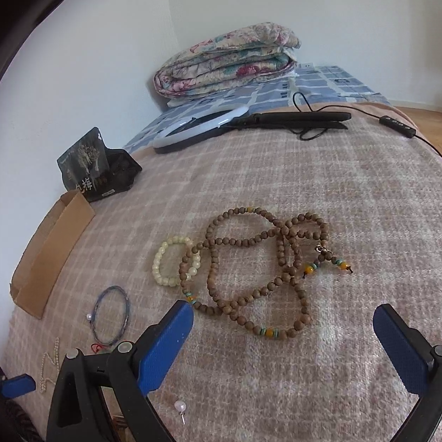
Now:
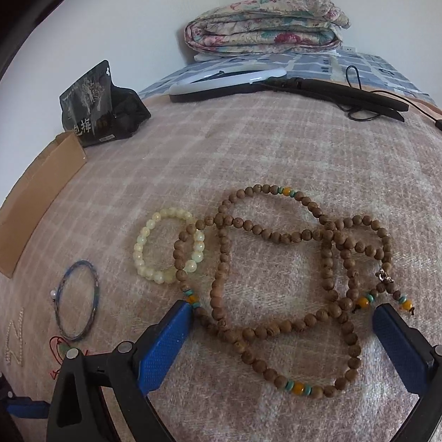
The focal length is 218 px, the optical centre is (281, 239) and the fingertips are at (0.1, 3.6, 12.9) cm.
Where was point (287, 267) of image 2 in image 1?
[255, 258]
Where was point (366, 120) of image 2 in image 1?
[314, 138]
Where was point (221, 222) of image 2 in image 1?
[208, 245]
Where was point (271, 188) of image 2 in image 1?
[239, 210]
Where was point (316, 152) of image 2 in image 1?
[272, 176]
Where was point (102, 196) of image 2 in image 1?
[118, 239]
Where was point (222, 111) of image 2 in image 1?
[200, 157]
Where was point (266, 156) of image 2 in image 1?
[236, 187]
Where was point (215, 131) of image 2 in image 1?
[196, 175]
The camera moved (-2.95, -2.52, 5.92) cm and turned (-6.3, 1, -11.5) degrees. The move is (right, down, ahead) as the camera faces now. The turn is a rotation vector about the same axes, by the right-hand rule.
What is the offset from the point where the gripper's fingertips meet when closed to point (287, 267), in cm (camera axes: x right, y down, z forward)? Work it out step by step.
Match in image 1: (255, 258)
Lens distortion: small
With the camera's turn undone = (255, 258) rotated by (6.3, -1, 11.5) degrees = (250, 228)
Parallax in y = 228 - 267 = -39 px
Pixels from centre = 228 - 239 = -11 px
Depth = (focal length * move down - pixels from centre * move ahead) / parallax = (218 * (-2.52) - (-11) * 5.92) / (-39) = (-549.36 - (-65.12)) / (-39) = -484.24 / (-39) = 12.4 cm
Right of the camera = (x - centre x) * depth / focal length = (287 - 281) * 12.4 / 218 = 0.3 cm
Down from the camera = (y - centre y) * depth / focal length = (267 - 239) * 12.4 / 218 = 1.6 cm
From the fingertips = (right, down, depth) - fingertips = (0.3, 1.6, 12.4) - (0.1, 3.6, 12.9) = (0.2, -2.0, -0.5) cm
Between the fingers? no
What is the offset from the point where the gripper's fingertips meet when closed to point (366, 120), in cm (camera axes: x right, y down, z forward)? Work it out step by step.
Match in image 1: (314, 138)
Lens distortion: too large to triangulate
Depth by eye: about 23.4 cm
Right of the camera: about 10.9 cm
Down from the camera: about -15.3 cm
From the fingertips = (right, down, depth) - fingertips = (10.9, -15.3, 23.4) - (0.1, 3.6, 12.9) = (10.8, -18.9, 10.5) cm
Between the fingers? no
